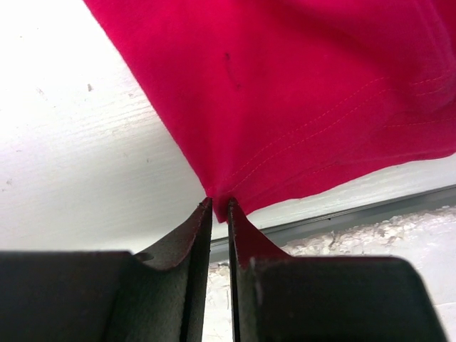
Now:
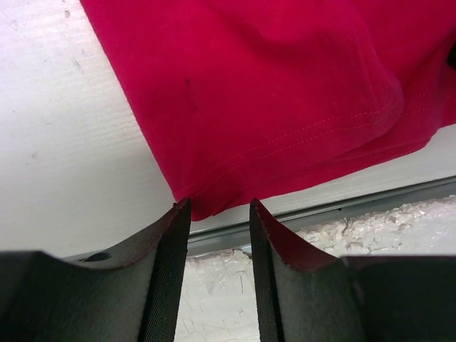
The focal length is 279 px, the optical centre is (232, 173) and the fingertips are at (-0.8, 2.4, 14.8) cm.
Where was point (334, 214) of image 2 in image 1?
[322, 227]
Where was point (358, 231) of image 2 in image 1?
[346, 245]
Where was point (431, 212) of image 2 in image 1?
[422, 224]
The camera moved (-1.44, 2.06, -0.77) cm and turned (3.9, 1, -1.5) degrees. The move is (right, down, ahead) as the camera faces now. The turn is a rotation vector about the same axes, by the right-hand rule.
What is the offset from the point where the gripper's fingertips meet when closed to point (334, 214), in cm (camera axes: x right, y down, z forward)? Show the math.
Same point in image 1: (322, 227)
Lens distortion: small
Corrected for the turn = (322, 227) rotated by (-3.9, -1, 1.5) degrees = (316, 249)
Disparity in y = 249 - 214 = 35 px
Pixels from centre = 249 - 173 = 76 px
Depth = (focal length * move down - pixels from centre * move ahead) / disparity = (279 * 2.06 - 76 * (-0.77)) / 35 = (574.74 - (-58.52)) / 35 = 633.26 / 35 = 18.1 cm
Right of the camera = (x - centre x) * depth / focal length = (334 - 232) * 18.1 / 279 = 6.6 cm
Down from the camera = (y - centre y) * depth / focal length = (214 - 173) * 18.1 / 279 = 2.7 cm
From the fingertips = (right, down, depth) - fingertips = (6.6, 2.7, 18.1) - (-0.8, 2.4, 14.8) = (7.4, 0.3, 3.3) cm
Between the fingers? no
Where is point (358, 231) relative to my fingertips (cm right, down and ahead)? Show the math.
Same point in image 1: (346, 245)
Lens distortion: small
Corrected for the turn = (346, 245) rotated by (-3.9, -1, 1.5) degrees = (340, 268)
Disparity in y = 268 - 231 = 37 px
Pixels from centre = 268 - 173 = 95 px
Depth = (focal length * move down - pixels from centre * move ahead) / disparity = (279 * 2.06 - 95 * (-0.77)) / 37 = (574.74 - (-73.15)) / 37 = 647.89 / 37 = 17.5 cm
Right of the camera = (x - centre x) * depth / focal length = (358 - 232) * 17.5 / 279 = 7.9 cm
Down from the camera = (y - centre y) * depth / focal length = (231 - 173) * 17.5 / 279 = 3.6 cm
From the fingertips = (right, down, depth) - fingertips = (7.9, 3.6, 17.5) - (-0.8, 2.4, 14.8) = (8.7, 1.2, 2.7) cm
Between the fingers? no
